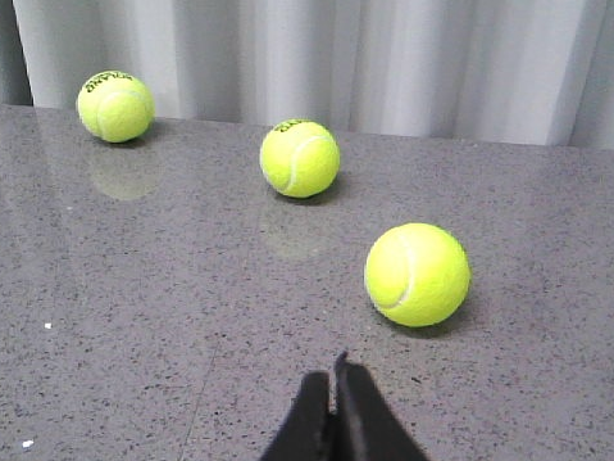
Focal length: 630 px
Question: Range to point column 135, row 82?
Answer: 60.8 cm

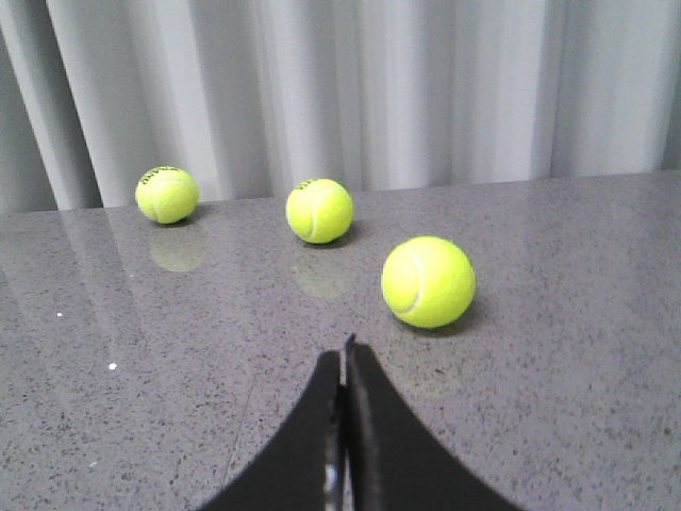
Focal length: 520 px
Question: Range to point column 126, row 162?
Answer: 68.6 cm

